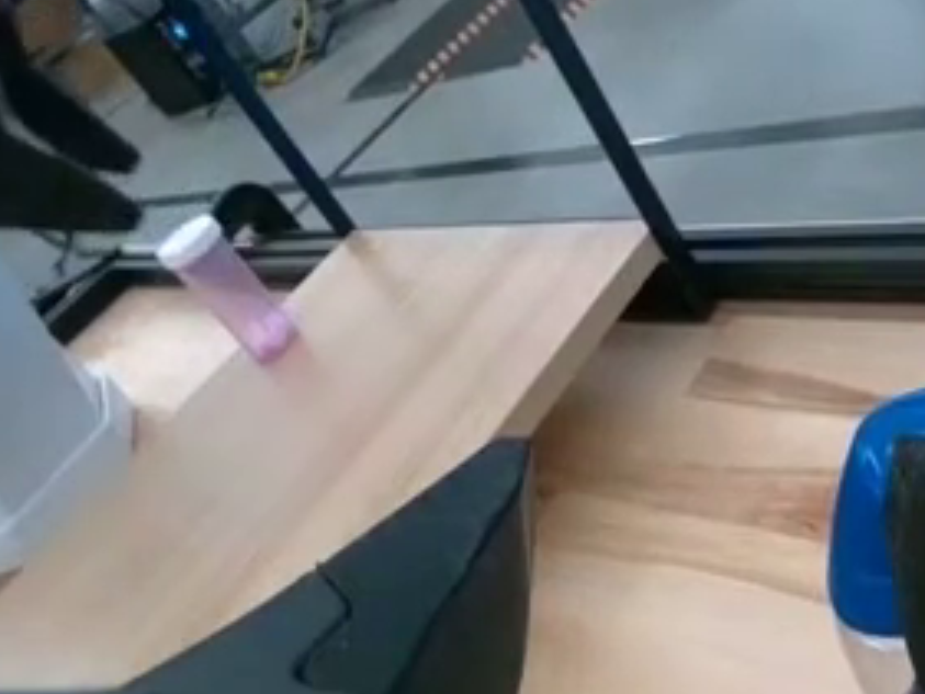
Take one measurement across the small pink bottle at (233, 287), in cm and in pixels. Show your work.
Actual span ≈ 6.5 cm
Edges: (176, 231), (288, 342)
Span in the image = sqrt((288 - 176)^2 + (342 - 231)^2) = 158 px
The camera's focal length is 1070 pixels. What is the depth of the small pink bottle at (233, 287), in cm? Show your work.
Depth = focal length * actual span / span in the image = 1070 * 6.5 / 158 = 44.0 cm
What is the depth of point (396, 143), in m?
3.346
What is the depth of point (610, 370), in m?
0.407
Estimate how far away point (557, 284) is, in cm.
38.3
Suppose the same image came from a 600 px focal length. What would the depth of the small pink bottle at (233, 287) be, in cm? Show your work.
Depth = focal length * actual span / span in the image = 600 * 6.5 / 158 = 24.7 cm
